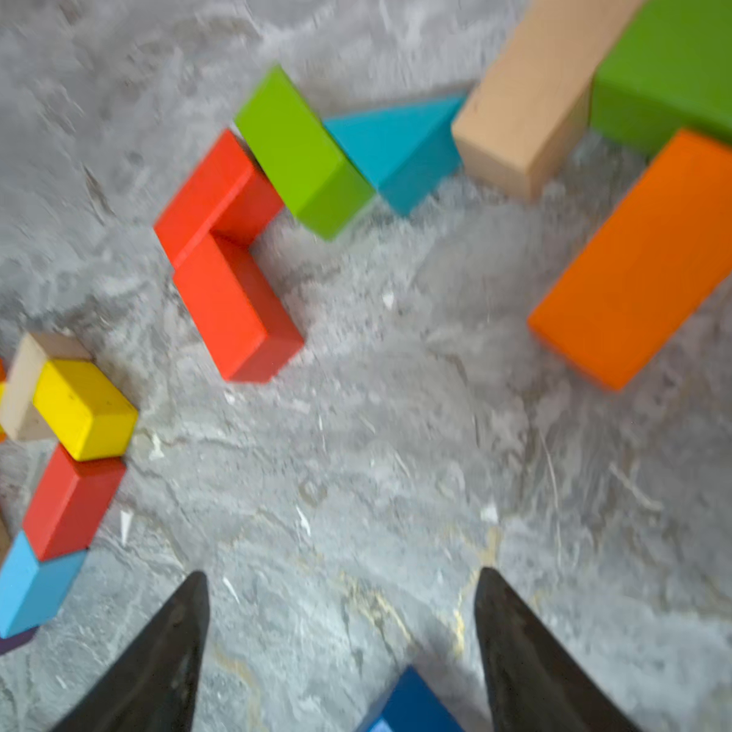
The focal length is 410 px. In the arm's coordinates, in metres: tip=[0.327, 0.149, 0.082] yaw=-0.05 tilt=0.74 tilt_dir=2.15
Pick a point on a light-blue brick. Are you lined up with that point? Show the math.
Light-blue brick: at (398, 146)
Spot straight below the gripper: (434, 522)
Offset right in the image ≈ -0.001 m
Offset up in the image ≈ 0.126 m
Image right, in the arm's axes = (cos(yaw), sin(yaw)) = (cos(-0.05), sin(-0.05)) = (0.999, -0.050)
Image up, in the arm's axes = (-sin(yaw), cos(yaw)) = (0.050, 0.999)
Move = offset right × image right + offset up × image up = -0.001 × (0.999, -0.050) + 0.126 × (0.050, 0.999) = (0.005, 0.126) m
New position = tip + move = (0.327, 0.149) + (0.005, 0.126) = (0.332, 0.275) m
Distance to move = √(0.005² + 0.126²) = 0.126 m
Lined up (within 0.02 m)? 0.126 ≥ 0.02, so no
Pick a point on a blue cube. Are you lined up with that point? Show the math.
Blue cube: at (33, 583)
Spot straight below the gripper: (434, 522)
Offset right in the image ≈ -0.227 m
Offset up in the image ≈ -0.054 m
Image right, in the arm's axes = (cos(yaw), sin(yaw)) = (cos(-0.05), sin(-0.05)) = (0.999, -0.050)
Image up, in the arm's axes = (-sin(yaw), cos(yaw)) = (0.050, 0.999)
Move = offset right × image right + offset up × image up = -0.227 × (0.999, -0.050) + (-0.054) × (0.050, 0.999) = (-0.229, -0.043) m
New position = tip + move = (0.327, 0.149) + (-0.229, -0.043) = (0.098, 0.106) m
Distance to move = √((-0.229)² + (-0.043)²) = 0.233 m
Lined up (within 0.02 m)? 0.233 ≥ 0.02, so no
